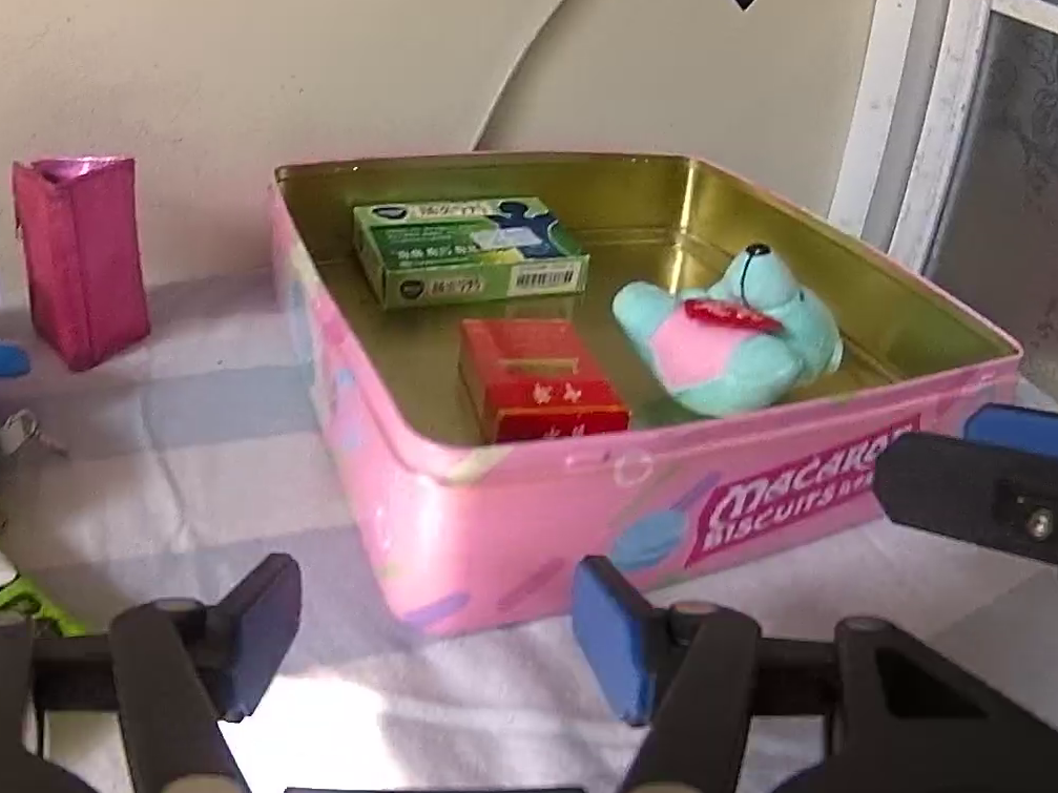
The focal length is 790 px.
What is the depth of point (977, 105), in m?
0.51
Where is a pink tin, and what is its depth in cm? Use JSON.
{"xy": [664, 513], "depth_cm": 23.3}
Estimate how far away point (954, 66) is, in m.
0.51
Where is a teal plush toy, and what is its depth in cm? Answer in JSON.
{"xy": [727, 345], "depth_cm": 31.3}
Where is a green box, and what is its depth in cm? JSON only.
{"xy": [468, 250], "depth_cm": 42.9}
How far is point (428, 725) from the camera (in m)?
0.21
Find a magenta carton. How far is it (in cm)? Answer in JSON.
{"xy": [77, 261], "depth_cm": 33.5}
